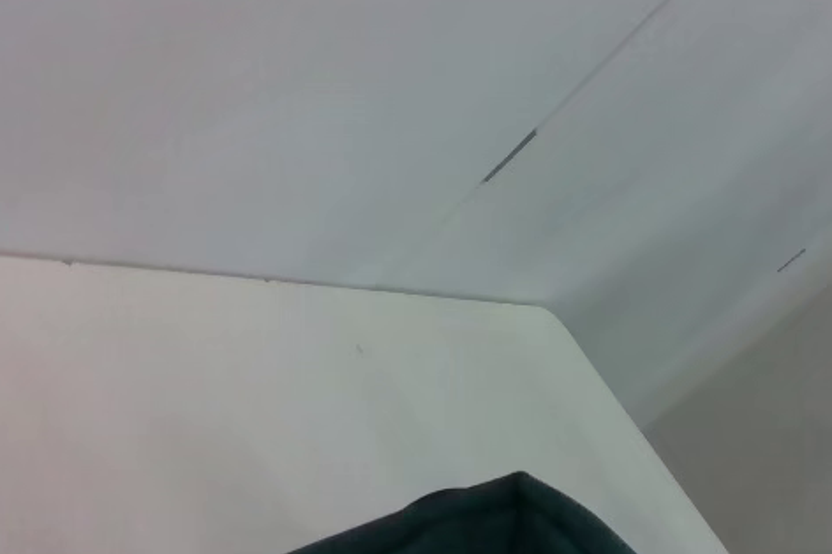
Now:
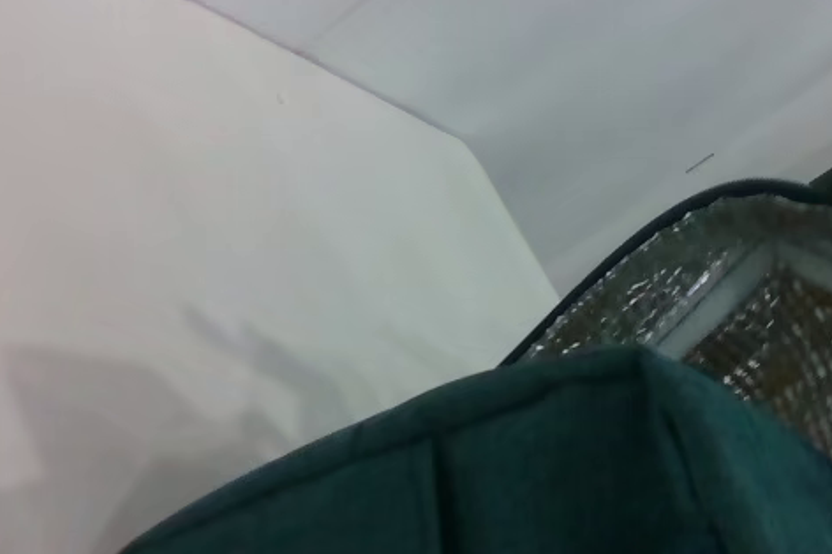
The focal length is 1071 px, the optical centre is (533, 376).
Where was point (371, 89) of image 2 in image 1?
[444, 294]
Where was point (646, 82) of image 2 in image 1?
[712, 222]
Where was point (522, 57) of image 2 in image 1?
[584, 236]
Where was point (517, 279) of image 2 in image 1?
[601, 442]
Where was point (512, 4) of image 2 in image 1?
[564, 203]
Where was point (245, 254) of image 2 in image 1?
[327, 530]
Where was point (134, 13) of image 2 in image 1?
[218, 317]
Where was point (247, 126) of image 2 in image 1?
[326, 388]
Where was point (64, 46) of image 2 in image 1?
[156, 383]
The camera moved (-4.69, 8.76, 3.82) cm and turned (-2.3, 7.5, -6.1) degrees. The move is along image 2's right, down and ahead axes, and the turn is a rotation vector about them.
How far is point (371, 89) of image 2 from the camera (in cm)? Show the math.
Same point in image 1: (444, 294)
Lens distortion: small
With the camera's turn undone = (444, 294) rotated by (2.3, -7.5, 6.1) degrees = (312, 232)
Disparity in y = 232 - 89 = 143 px
Pixels from centre = 232 - 376 = -144 px
Depth = (focal length × move down - pixels from centre × move ahead) / disparity = (1071 × 8.76 - (-144) × 3.82) / 143 = (9381.96 - (-550.08)) / 143 = 9932.04 / 143 = 69.5 cm
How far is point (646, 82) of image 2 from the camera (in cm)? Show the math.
Same point in image 1: (712, 222)
Lens distortion: small
With the camera's turn undone = (712, 222) rotated by (2.3, -7.5, 6.1) degrees = (589, 193)
Disparity in y = 193 - 82 = 111 px
Pixels from centre = 193 - 376 = -183 px
Depth = (focal length × move down - pixels from centre × move ahead) / disparity = (1071 × 8.76 - (-183) × 3.82) / 111 = (9381.96 - (-699.06)) / 111 = 10081.02 / 111 = 90.8 cm
